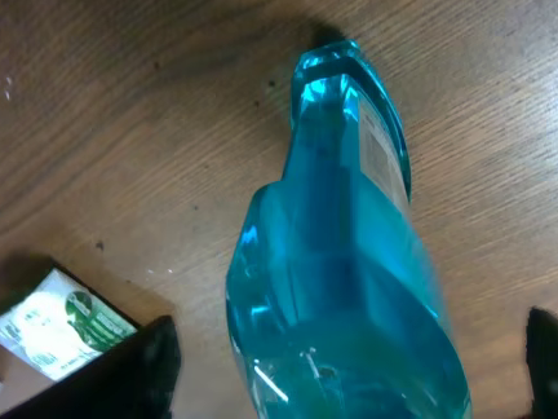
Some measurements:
Are my finger tips less than 0.8 inches off from the bottle? True or false?
False
